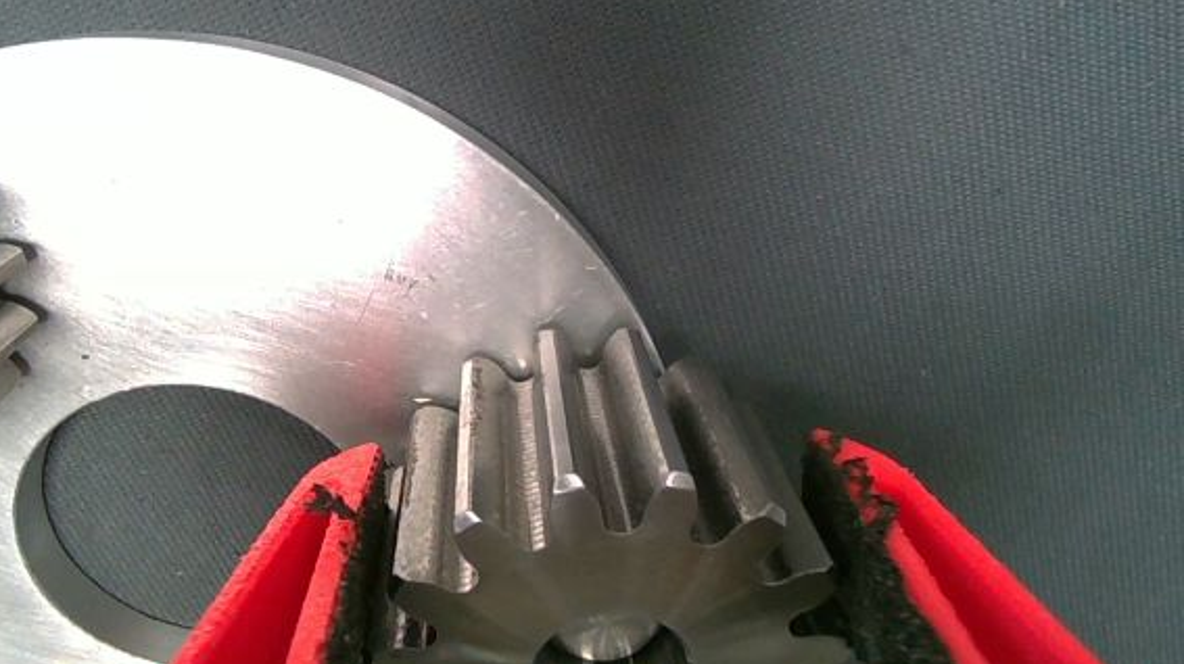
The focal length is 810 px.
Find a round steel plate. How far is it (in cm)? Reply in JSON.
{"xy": [266, 259], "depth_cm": 9.8}
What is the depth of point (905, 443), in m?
0.121
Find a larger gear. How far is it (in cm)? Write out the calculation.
Position in the image: (583, 541)
Edges: (395, 541), (819, 541)
Apparent size = 819 - 395 = 424 px
Physical size ≈ 4.2 cm
Distance from the camera = focal length * physical size / apparent size = 810 * 4.2 / 424 = 8.0 cm
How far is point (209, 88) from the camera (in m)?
0.091
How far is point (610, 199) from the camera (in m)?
0.104
